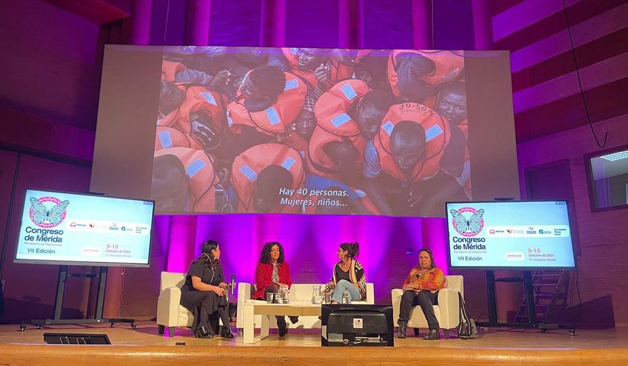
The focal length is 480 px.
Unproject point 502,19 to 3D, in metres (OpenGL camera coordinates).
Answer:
(2.77, 2.40, -7.01)

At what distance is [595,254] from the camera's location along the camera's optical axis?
5922 millimetres

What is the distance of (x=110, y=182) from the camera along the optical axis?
560 cm

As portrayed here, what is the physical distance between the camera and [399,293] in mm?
4836

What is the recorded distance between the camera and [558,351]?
1316 mm

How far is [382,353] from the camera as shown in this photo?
1325 millimetres

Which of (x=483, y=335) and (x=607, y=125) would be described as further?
(x=607, y=125)

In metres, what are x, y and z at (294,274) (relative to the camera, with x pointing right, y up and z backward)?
(-0.26, -1.24, -6.42)

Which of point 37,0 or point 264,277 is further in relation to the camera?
point 37,0

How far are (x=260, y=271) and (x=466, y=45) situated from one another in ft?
15.1

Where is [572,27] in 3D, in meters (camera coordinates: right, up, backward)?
(3.38, 2.03, -6.22)

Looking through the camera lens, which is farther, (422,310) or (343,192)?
(343,192)

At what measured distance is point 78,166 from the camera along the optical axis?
21.2 ft

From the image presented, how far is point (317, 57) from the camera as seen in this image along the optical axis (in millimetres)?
5895

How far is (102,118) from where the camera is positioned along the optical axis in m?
5.72

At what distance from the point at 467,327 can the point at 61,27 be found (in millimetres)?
6244

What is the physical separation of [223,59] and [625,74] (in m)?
4.81

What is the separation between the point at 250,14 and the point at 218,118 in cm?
207

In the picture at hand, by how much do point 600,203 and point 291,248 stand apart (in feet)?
13.0

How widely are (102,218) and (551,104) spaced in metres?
5.72

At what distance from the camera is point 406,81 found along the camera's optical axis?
5.86m
